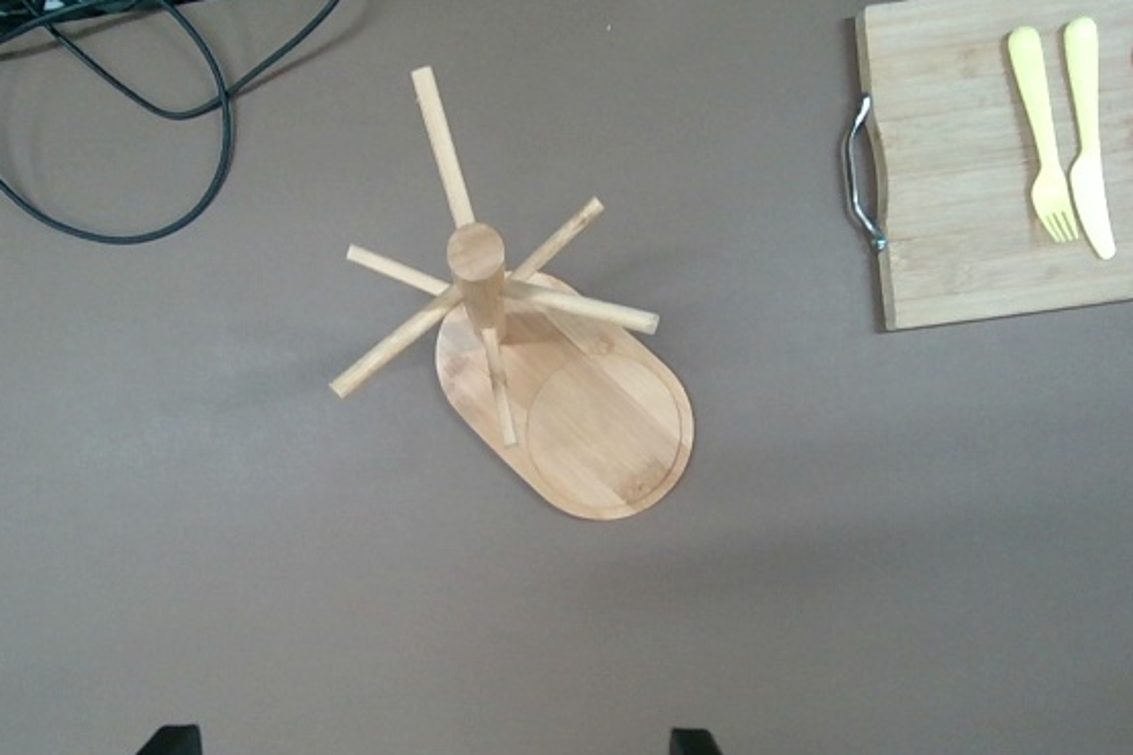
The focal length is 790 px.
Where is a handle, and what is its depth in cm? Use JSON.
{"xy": [1025, 43], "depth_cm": 57.4}
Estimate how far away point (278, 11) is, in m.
0.60
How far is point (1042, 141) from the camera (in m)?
0.58
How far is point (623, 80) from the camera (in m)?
0.60
